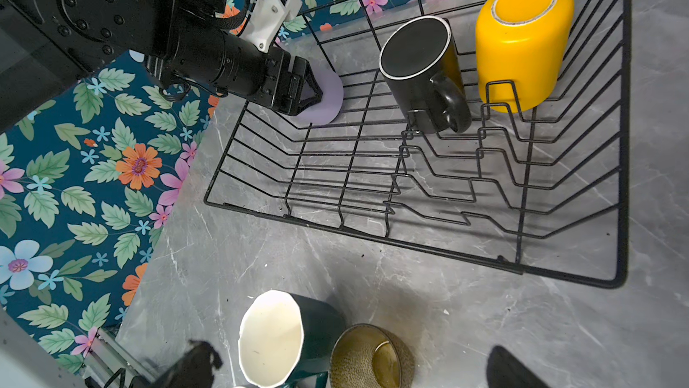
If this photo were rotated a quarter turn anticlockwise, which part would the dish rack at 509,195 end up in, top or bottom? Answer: top
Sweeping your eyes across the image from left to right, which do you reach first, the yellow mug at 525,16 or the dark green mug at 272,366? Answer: the dark green mug
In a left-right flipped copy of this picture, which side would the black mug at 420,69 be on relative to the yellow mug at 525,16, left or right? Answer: right
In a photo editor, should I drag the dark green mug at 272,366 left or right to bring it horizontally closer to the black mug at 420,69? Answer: right
